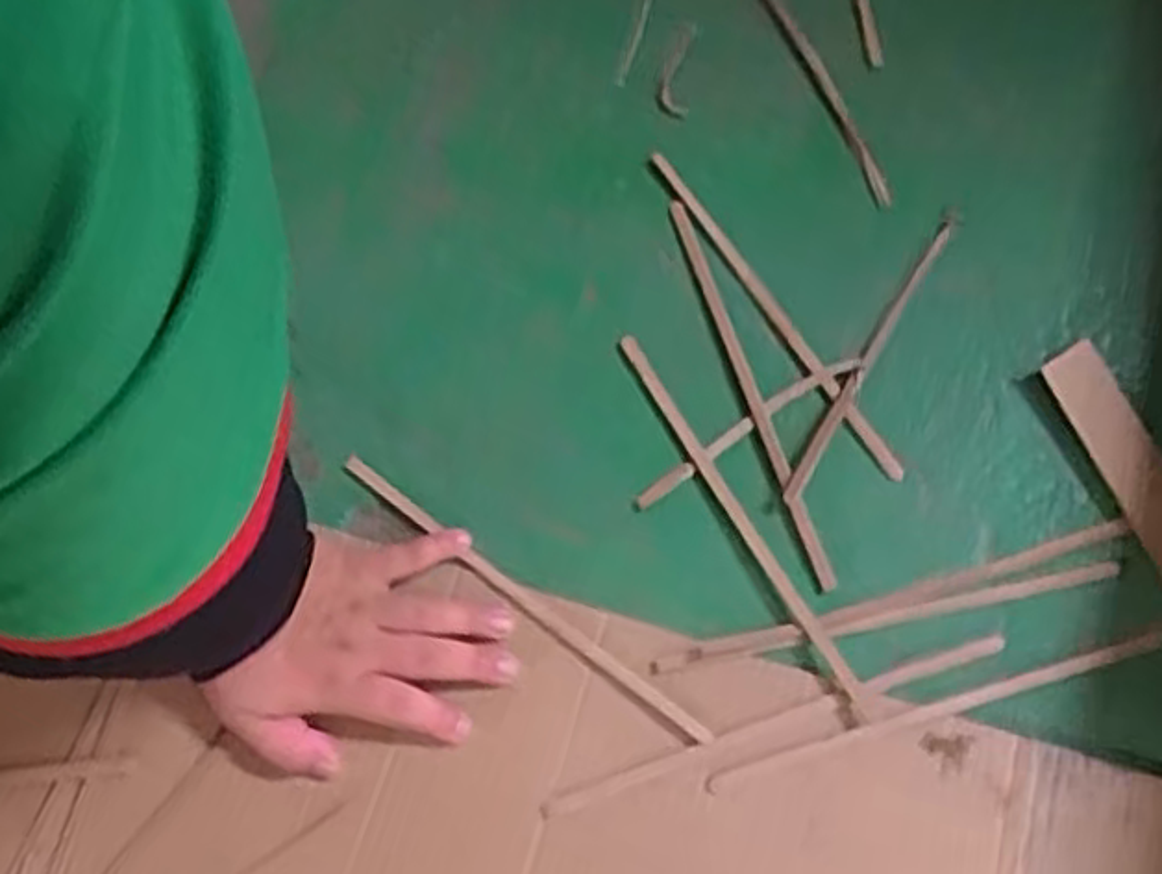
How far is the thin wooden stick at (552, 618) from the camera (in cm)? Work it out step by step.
Opposite edges: (345, 462), (709, 743)
Actual span: about 23.5 cm
Span in the image = sqrt((709 - 345)^2 + (743 - 462)^2) = 460 px
Focal length: about 1130 px
Distance = focal length * actual span / span in the image = 1130 * 23.5 / 460 = 57.7 cm
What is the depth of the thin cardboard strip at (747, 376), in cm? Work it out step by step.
Opposite edges: (673, 203), (829, 591)
Actual span: about 22.6 cm
Span in the image = sqrt((829 - 673)^2 + (591 - 203)^2) = 418 px
Distance = focal length * actual span / span in the image = 1130 * 22.6 / 418 = 61.1 cm
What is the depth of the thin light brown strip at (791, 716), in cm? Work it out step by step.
Opposite edges: (541, 812), (1004, 641)
Actual span: about 23.8 cm
Span in the image = sqrt((1004 - 541)^2 + (812 - 641)^2) = 494 px
Distance = focal length * actual span / span in the image = 1130 * 23.8 / 494 = 54.4 cm
